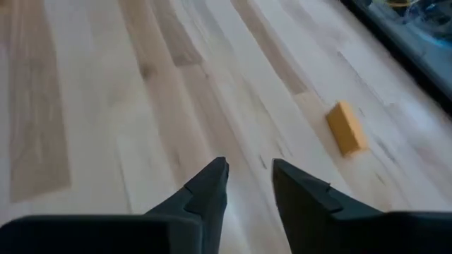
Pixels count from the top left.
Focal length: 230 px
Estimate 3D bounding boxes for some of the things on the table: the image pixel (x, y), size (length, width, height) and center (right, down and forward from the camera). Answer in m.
1. orange wooden block: [348, 133]; [0.060, 0.021, 0.028]; [0.144, 0.004, 0.276] m

